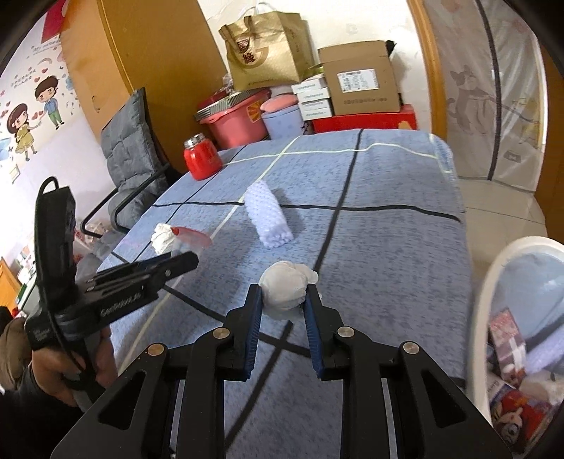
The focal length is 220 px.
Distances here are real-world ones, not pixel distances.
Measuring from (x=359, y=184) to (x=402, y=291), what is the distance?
16.3 cm

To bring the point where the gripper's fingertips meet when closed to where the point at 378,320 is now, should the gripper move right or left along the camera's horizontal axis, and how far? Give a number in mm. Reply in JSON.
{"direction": "right", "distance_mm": 69}

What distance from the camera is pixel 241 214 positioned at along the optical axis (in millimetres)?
302

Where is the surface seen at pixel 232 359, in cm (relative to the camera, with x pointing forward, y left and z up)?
(6.6, 1.7, -4.2)

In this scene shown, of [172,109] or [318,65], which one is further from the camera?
[172,109]

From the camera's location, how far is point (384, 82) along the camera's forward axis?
1.690 ft

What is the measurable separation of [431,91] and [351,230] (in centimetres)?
81.2

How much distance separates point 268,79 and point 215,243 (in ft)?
2.31

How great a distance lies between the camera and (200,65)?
73.8cm

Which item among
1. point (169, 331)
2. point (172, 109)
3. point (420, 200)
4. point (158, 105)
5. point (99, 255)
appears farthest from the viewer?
point (172, 109)

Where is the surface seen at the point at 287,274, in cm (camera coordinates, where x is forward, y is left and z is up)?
(12.3, -0.4, -2.1)

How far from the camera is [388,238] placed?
0.606 feet

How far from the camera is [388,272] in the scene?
0.532 feet

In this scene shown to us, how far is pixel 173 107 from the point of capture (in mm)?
700

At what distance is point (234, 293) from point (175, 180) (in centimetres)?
57.5

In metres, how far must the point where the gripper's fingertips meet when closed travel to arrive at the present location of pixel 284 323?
0.04

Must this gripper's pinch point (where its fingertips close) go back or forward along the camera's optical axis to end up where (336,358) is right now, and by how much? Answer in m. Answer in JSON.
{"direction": "back", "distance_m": 0.064}

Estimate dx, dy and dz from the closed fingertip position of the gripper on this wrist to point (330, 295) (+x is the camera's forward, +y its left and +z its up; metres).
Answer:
(0.039, -0.039, -0.010)

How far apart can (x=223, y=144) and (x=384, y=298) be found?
2.995 feet

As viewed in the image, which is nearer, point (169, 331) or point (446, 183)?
point (169, 331)

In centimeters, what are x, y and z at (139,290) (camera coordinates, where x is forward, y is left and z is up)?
(12.1, 9.5, -3.6)

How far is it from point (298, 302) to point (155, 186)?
2.111ft

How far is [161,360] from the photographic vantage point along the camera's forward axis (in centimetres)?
5.7

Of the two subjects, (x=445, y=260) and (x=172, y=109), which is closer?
(x=445, y=260)

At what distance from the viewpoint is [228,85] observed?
0.82 meters

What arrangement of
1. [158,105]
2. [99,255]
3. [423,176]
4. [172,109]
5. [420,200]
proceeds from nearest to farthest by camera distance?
1. [420,200]
2. [423,176]
3. [99,255]
4. [158,105]
5. [172,109]

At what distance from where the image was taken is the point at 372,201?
0.23 m
